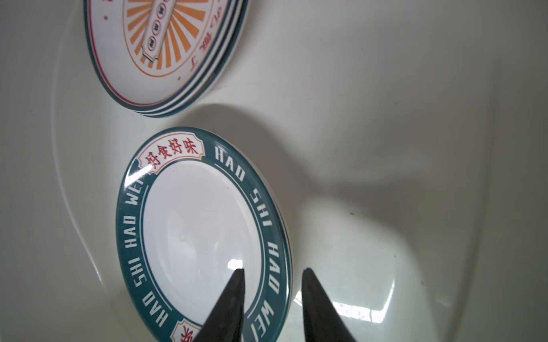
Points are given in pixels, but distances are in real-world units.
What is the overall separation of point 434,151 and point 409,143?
0.041 feet

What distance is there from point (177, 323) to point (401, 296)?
0.179 metres

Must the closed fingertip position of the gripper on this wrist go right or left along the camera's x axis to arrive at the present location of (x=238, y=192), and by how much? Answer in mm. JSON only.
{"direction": "left", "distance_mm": 24}

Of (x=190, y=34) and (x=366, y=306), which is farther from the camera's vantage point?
(x=190, y=34)

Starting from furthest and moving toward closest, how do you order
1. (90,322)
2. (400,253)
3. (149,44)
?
1. (90,322)
2. (149,44)
3. (400,253)

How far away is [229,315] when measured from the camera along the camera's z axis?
0.216 ft

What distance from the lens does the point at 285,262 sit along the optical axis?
0.116m

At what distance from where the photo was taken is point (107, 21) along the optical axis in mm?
184

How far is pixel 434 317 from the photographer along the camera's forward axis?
10.7cm

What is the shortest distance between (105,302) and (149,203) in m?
0.133

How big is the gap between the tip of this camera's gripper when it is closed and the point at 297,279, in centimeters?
5.5

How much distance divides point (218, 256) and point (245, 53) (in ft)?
0.484

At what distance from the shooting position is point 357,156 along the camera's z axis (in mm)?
117

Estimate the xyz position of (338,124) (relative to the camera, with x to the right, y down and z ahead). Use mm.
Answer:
(41, -25, 120)

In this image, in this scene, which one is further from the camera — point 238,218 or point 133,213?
point 133,213

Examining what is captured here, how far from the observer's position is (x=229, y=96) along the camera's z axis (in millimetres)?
152

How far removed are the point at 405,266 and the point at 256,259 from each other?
0.093 metres

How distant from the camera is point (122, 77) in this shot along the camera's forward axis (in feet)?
0.583

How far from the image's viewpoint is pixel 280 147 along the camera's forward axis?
0.137 metres

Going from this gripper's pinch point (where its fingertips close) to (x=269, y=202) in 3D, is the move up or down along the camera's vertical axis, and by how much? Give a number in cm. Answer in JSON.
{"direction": "up", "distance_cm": 3.1}

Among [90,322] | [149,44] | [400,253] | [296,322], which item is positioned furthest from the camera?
[90,322]

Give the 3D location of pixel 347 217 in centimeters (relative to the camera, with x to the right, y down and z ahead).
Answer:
(4.8, 2.9, 12.3)

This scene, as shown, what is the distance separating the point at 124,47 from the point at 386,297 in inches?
11.12

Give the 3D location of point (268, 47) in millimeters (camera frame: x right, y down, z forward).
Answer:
(-3, -79, 135)

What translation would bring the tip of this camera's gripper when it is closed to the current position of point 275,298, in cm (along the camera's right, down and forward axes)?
(0.3, 2.9, 3.1)

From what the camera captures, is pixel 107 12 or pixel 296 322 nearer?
pixel 296 322

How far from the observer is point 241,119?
0.149m
